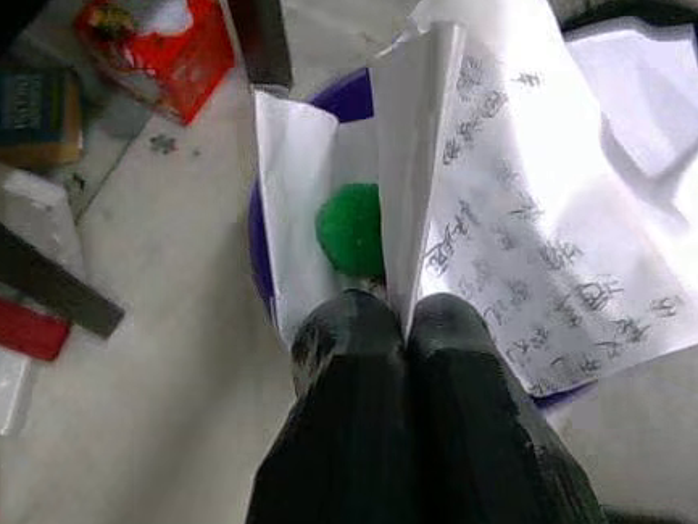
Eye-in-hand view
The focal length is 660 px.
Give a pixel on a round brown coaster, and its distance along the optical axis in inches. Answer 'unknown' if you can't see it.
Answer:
unknown
